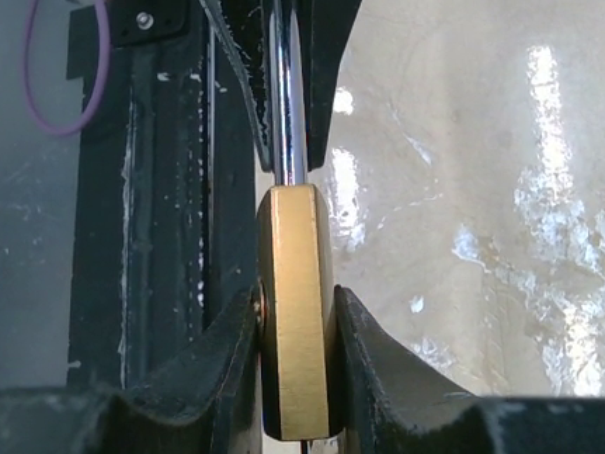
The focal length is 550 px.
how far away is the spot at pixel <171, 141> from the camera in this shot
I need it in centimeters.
Estimated at 42.4cm.
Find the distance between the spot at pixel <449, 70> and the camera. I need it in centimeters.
Roughly 36.8cm from the viewpoint.
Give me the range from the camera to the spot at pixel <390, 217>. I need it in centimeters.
Somewhere near 36.1cm.
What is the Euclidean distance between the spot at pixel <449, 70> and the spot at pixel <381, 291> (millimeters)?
approx 154mm
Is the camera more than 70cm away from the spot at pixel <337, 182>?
No
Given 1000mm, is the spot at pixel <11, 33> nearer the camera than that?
Yes
